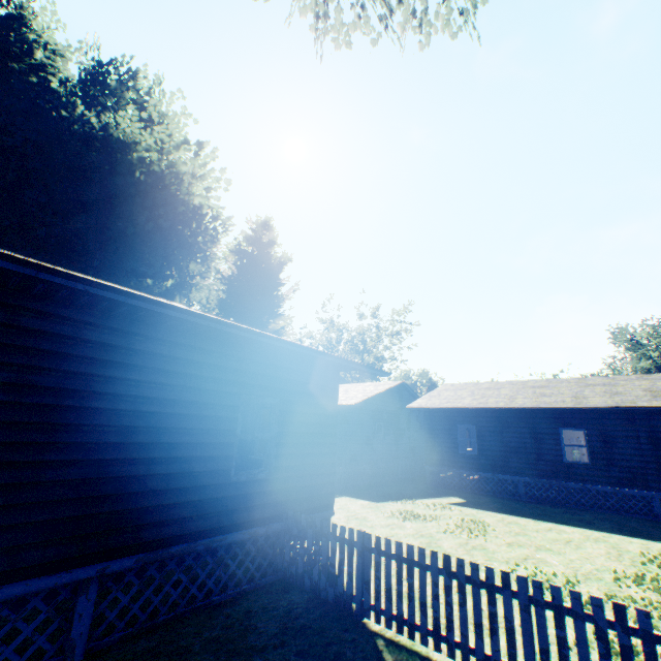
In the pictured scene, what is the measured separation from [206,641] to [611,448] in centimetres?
1781

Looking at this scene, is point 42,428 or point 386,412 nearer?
point 42,428

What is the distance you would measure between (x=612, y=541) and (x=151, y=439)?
1372 cm

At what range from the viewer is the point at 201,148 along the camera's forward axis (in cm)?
1703

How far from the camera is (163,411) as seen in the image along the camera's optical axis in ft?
17.8

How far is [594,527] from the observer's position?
39.5ft

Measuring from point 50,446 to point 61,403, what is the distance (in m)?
0.55

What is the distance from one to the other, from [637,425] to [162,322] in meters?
19.3

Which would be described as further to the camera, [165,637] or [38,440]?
[165,637]

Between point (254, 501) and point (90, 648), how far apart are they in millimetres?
2834

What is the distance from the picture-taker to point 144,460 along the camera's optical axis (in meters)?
5.10

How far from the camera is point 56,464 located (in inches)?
169

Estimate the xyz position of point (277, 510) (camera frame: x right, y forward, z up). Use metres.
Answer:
(-1.11, 6.87, -3.74)

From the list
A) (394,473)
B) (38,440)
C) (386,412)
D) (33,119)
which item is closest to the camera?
(38,440)

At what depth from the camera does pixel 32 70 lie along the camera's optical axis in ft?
38.4

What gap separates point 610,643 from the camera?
5020mm

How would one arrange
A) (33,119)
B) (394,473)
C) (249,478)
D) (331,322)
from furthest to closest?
1. (331,322)
2. (394,473)
3. (33,119)
4. (249,478)

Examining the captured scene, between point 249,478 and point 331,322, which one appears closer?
point 249,478

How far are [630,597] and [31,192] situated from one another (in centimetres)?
2149

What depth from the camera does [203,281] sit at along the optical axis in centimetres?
2323

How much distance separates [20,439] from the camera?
408 cm

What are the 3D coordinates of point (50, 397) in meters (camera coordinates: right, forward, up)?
(-3.70, 4.36, -0.88)

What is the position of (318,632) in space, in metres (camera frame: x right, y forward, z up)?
(-0.18, 5.02, -4.59)
